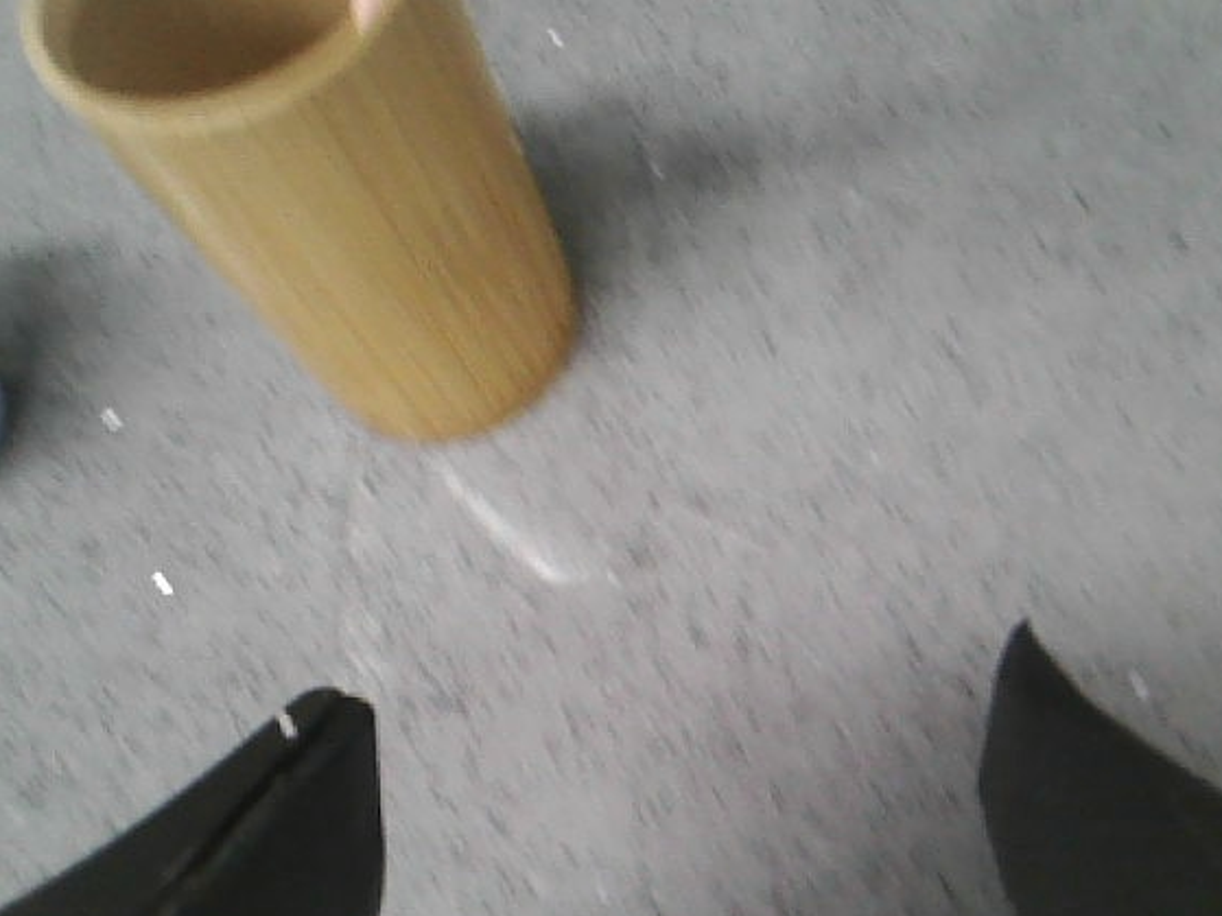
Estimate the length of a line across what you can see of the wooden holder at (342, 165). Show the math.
Actual size ≈ 7.5 cm
Edges: (206, 255), (465, 15)
Size in pixels = √((465 − 206)² + (255 − 15)²) = 353 px
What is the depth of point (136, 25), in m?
0.230
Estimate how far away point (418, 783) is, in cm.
27.3
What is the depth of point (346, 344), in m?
0.257
